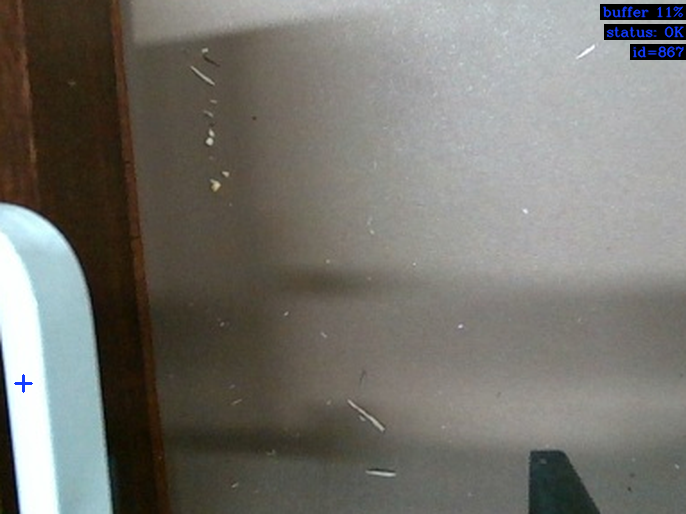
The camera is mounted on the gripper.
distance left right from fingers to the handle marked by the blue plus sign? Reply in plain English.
For the fingers to line up with the handle marked by the blue plus sign, the hand should shift 4.2 cm left.
